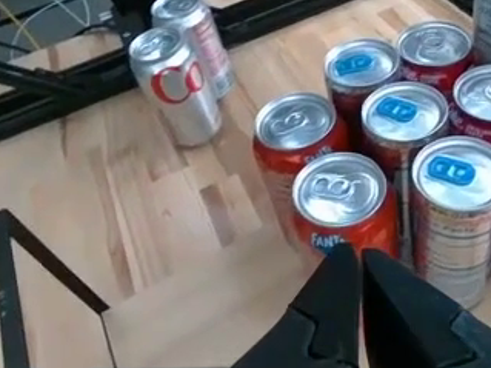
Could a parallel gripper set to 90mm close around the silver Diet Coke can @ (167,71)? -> Yes
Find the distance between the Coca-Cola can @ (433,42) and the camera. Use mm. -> Somewhere near 365mm.
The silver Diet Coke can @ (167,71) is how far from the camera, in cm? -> Somewhere near 48.9cm.
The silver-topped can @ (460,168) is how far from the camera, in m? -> Close to 0.271m.
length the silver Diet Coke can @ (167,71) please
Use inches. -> About 5.1in, I think.
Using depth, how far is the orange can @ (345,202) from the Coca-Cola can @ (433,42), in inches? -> approx 6.1in
